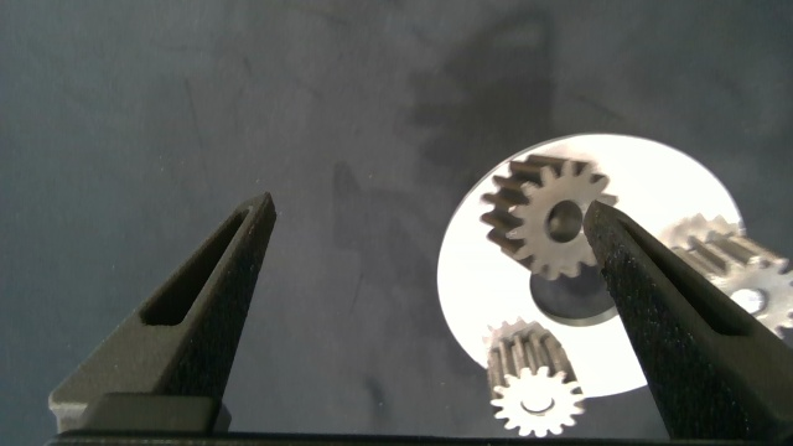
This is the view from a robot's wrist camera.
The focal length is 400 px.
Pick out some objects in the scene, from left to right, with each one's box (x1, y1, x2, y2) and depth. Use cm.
- white round plate: [437, 134, 742, 398], 17.2 cm
- metal gear: [482, 155, 617, 280], 14.7 cm
- metal gear: [486, 320, 585, 437], 17.6 cm
- metal gear: [673, 233, 793, 338], 15.2 cm

